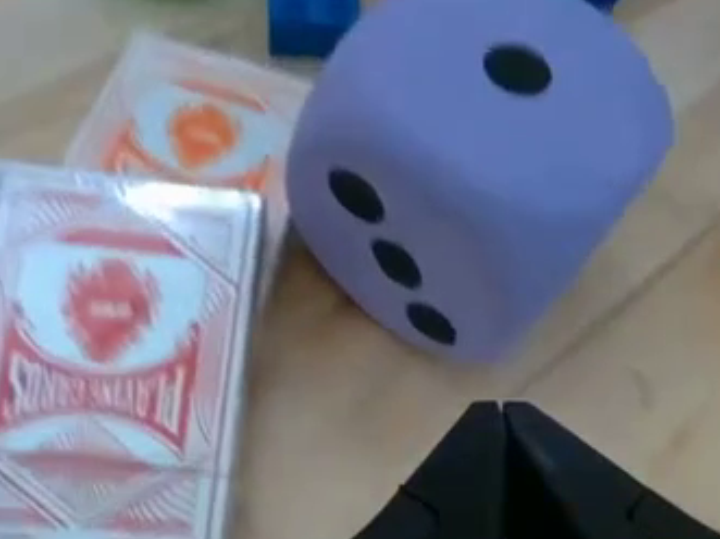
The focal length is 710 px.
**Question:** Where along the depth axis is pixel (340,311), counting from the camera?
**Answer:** Looks like 8.7 inches.

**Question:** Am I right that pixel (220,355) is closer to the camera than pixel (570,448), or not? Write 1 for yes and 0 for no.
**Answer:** 0

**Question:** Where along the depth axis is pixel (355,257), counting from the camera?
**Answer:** 7.6 inches.

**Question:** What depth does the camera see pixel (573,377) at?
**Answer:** That's 8.6 inches.

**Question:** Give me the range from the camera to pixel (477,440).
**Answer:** It's about 3.4 inches away.

